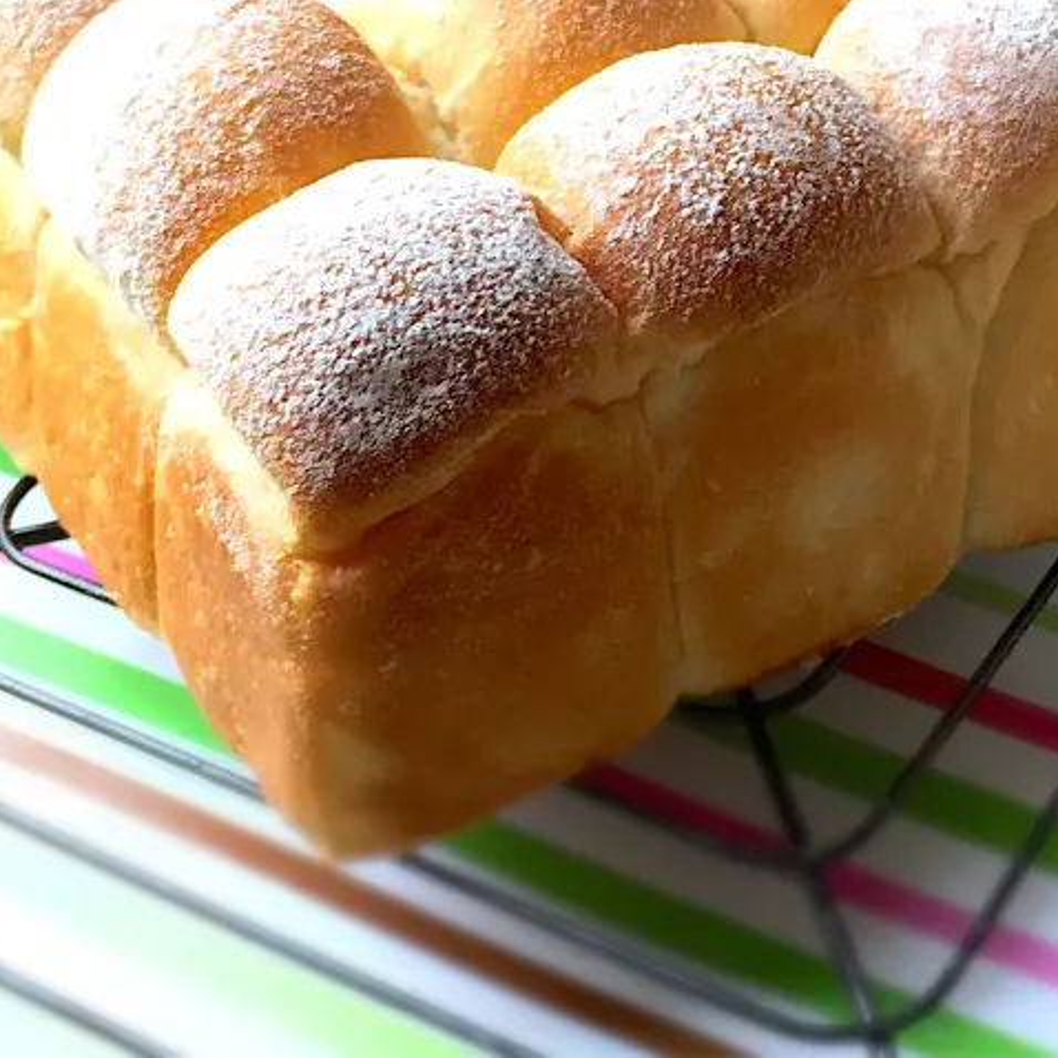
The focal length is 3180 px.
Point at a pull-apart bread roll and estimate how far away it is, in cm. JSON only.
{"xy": [406, 505], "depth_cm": 38.8}
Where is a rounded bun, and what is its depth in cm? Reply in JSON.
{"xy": [386, 328], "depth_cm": 38.8}
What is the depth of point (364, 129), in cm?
43.0
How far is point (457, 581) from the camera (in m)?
0.393
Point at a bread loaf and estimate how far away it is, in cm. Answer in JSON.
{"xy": [510, 222], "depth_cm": 40.2}
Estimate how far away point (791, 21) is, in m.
0.469
